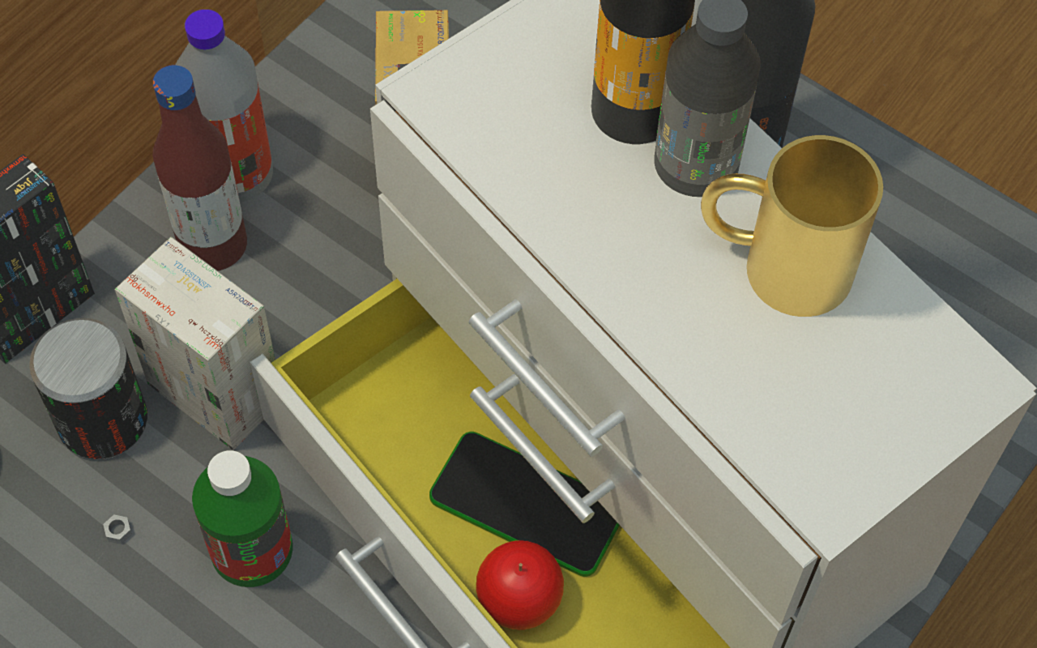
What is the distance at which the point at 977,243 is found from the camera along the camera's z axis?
1.602m

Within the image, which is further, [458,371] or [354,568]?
[458,371]

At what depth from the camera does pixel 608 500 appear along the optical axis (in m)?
1.328

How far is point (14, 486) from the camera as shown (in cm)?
147.4

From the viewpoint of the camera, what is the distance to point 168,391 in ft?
4.899

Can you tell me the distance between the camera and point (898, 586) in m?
1.341

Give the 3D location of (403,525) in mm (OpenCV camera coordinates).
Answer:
(-84, 148, 1347)

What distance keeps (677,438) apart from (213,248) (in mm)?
550

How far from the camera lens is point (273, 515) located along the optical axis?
1355 millimetres

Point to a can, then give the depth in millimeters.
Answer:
[89, 388], 1395 millimeters

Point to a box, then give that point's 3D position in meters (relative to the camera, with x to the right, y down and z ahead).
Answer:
(197,339), at (-0.240, 0.012, 1.365)

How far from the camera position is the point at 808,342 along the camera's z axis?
1.170 meters

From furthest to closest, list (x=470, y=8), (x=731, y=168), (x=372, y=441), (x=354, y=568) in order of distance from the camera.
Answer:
(x=470, y=8)
(x=372, y=441)
(x=354, y=568)
(x=731, y=168)

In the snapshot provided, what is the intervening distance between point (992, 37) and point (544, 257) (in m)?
1.536

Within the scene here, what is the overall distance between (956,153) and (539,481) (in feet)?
3.908

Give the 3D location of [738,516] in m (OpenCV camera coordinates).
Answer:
(0.137, 0.120, 1.140)

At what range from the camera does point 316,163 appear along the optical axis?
1.633m

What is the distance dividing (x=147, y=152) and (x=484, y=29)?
112.0cm

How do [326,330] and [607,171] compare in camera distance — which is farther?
[326,330]
